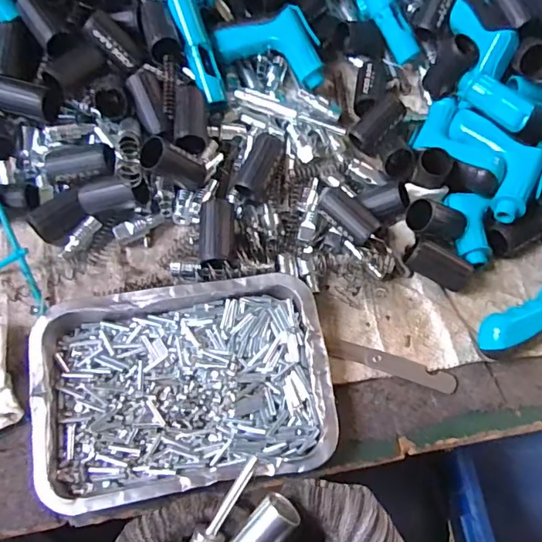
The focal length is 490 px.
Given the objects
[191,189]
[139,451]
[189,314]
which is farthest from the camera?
[191,189]

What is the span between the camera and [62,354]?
45.8cm

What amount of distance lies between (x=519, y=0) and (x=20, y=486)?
0.697 m

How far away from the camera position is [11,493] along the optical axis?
16.31 inches

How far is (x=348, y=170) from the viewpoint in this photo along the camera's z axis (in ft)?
1.783

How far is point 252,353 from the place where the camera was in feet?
1.504

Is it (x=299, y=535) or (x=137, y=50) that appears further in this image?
(x=137, y=50)

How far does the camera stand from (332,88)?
62.6 centimetres

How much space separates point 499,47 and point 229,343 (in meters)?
0.430

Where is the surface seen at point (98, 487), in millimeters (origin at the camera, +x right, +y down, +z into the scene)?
(-146, 184, 405)

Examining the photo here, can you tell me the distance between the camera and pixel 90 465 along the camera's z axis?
0.417 metres

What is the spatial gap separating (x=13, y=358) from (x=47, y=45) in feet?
1.058

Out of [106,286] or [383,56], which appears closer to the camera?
[106,286]

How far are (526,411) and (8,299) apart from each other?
52.0cm

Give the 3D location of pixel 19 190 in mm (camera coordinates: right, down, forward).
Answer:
(-252, -78, 519)

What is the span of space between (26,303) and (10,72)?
0.790ft

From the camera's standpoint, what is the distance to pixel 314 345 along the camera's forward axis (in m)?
0.453

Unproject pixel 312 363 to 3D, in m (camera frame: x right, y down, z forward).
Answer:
(0.039, 0.087, 0.448)

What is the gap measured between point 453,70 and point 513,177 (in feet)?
0.538

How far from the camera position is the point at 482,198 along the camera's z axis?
52.2cm

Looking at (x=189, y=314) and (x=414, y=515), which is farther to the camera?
(x=414, y=515)

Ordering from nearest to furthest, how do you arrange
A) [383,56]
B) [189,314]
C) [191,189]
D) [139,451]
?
1. [139,451]
2. [189,314]
3. [191,189]
4. [383,56]

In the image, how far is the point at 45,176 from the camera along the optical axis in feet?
1.778
